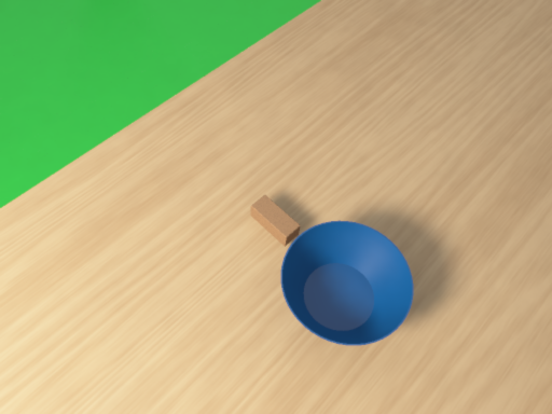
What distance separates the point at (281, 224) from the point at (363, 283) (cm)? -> 12.6
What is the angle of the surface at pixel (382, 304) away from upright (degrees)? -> 33
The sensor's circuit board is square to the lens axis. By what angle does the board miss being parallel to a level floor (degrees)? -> 32
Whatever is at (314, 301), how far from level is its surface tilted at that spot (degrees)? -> 0
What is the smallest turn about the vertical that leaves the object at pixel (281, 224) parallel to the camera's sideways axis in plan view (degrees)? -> 45
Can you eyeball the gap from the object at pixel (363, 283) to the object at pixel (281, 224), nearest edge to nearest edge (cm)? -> 3.1
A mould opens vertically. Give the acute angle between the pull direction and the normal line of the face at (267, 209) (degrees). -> 0
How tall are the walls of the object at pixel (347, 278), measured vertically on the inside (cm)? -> 5.3
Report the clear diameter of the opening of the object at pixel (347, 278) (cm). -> 14.8
